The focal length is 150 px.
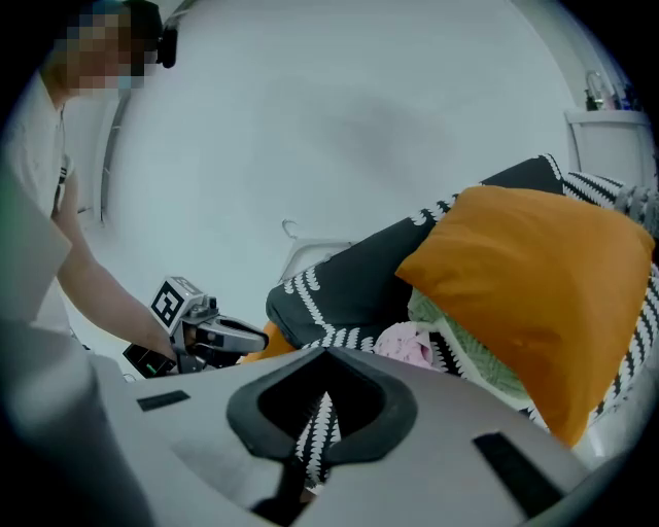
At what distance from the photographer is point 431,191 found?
441 millimetres

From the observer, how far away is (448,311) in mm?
264

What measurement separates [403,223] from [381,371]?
50.0 centimetres

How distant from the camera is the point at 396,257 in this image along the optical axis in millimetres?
484

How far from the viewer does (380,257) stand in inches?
19.81

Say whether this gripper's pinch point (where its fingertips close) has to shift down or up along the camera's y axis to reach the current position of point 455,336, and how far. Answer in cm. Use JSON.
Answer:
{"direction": "down", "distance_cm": 12.4}

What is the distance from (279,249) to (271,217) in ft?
0.436

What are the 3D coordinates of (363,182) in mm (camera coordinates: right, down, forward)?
(109, -276, 473)

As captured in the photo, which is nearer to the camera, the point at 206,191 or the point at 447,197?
the point at 447,197

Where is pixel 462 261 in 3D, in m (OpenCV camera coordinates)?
(0.238, -0.007, 0.232)

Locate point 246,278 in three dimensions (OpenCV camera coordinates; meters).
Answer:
(-0.413, 0.061, 0.705)

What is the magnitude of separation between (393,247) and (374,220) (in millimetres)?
117

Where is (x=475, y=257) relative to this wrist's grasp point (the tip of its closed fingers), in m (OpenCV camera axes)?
(0.252, -0.067, 0.102)

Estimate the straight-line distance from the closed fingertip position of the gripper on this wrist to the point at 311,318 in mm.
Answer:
548

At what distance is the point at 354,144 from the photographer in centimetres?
42.1

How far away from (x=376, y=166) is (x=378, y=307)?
493mm

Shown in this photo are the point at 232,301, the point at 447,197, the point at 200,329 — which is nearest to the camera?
the point at 200,329

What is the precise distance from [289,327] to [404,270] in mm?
542

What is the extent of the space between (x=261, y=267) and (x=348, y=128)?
2.090ft

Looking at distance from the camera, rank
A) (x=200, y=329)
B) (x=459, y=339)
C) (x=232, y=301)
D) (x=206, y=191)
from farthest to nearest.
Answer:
(x=232, y=301) > (x=206, y=191) > (x=459, y=339) > (x=200, y=329)

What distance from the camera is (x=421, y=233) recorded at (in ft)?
1.469

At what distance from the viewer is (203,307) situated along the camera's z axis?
0.217 metres

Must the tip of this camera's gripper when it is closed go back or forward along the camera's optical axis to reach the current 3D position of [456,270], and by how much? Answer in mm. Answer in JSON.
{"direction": "forward", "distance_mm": 137}

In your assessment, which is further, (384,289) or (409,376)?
(384,289)

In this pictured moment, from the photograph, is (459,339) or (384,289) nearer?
(459,339)

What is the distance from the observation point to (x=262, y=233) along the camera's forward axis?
60.3 centimetres

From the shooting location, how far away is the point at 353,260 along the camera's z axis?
1.758ft
